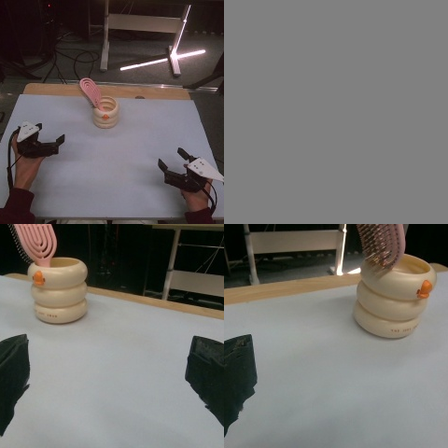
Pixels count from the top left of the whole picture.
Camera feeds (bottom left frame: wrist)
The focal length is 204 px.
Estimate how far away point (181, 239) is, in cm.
164.6
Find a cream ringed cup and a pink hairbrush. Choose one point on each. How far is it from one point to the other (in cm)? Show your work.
Cream ringed cup: pixel (59, 289), depth ≈ 32.8 cm
Pink hairbrush: pixel (35, 241), depth ≈ 31.0 cm
Gap across the image ≈ 7.8 cm
Depth gap = 32.8 - 31.0 = 1.8 cm
Straight-line distance = √(gap across the image² + depth gap²) = √(7.8² + 1.8²) = 8.0 cm
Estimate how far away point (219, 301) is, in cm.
192.0
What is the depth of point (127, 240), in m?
1.87
